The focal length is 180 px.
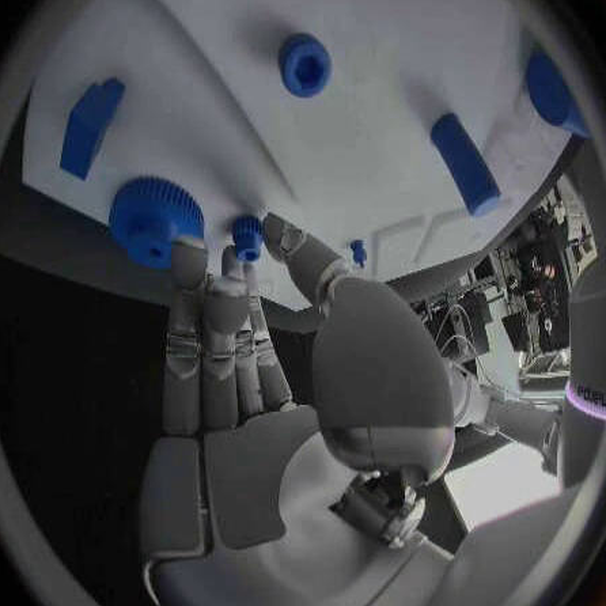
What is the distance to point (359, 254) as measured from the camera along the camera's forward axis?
16.8 cm

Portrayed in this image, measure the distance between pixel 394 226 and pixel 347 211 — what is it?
0.191 ft

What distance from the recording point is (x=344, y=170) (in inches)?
3.69

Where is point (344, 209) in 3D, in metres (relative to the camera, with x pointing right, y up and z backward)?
(0.031, 0.055, -0.127)

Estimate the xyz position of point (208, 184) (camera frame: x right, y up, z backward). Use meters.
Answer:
(-0.052, 0.053, -0.085)

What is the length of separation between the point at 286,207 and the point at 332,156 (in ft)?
0.14

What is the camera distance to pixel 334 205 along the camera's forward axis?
4.80 inches

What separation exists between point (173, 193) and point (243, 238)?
0.162ft

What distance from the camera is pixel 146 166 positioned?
6.1cm

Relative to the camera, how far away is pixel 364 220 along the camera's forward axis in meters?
0.14

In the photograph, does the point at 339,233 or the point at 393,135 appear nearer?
the point at 393,135

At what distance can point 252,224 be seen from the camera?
4.48 inches

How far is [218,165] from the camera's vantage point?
7.7 cm

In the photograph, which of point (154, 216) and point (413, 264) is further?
point (413, 264)

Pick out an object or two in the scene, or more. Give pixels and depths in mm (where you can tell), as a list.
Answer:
- nut (306, 65)
- blue gear (152, 218): 73 mm
- small blue peg (246, 234): 113 mm
- blue block (91, 125)

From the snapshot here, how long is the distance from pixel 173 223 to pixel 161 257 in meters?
0.02

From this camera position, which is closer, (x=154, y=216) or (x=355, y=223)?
(x=154, y=216)

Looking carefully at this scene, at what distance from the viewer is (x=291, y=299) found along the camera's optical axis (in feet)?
0.98
